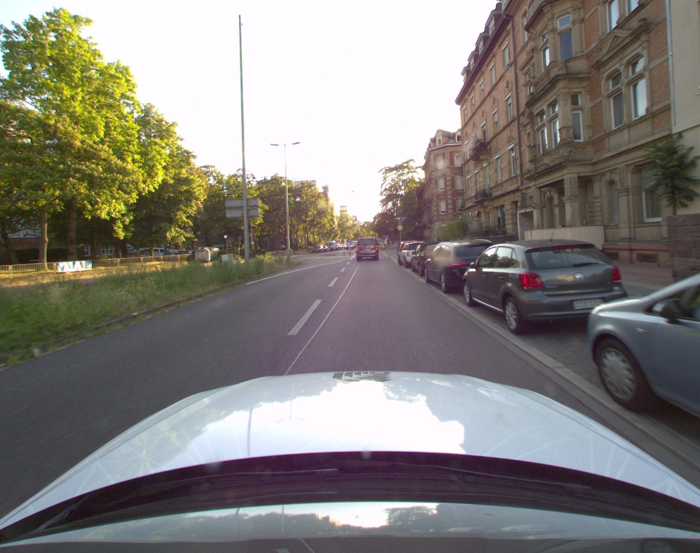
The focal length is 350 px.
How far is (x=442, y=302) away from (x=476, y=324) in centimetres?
231

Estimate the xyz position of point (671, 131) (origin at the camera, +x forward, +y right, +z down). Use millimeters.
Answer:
(10370, 10100, -4464)

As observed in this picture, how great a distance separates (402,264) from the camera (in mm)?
22192

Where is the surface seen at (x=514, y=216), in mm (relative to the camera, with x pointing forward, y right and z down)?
(23982, 11523, -4174)

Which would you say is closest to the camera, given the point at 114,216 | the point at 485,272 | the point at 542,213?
the point at 485,272

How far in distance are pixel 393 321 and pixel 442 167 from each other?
168ft

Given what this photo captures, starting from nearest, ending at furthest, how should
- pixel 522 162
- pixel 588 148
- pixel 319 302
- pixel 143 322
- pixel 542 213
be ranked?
pixel 143 322 → pixel 319 302 → pixel 588 148 → pixel 542 213 → pixel 522 162

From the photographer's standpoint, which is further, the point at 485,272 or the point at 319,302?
the point at 319,302

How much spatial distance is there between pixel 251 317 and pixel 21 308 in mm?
3857

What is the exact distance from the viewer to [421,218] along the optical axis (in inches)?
2600

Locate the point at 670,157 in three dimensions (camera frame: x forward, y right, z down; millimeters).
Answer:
(10050, 9663, -3533)

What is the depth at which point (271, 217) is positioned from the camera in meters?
62.5

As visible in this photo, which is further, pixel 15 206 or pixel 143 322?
pixel 15 206

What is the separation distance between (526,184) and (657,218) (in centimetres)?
999

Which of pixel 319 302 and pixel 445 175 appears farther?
pixel 445 175

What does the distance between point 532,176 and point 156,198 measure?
31.5 m

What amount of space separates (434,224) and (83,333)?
54.7m

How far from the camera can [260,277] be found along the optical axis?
16.3 metres

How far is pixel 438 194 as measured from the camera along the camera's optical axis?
177 feet

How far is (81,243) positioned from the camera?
117 feet

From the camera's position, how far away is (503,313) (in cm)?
593

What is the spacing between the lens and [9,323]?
6.06 metres

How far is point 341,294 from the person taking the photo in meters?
10.9
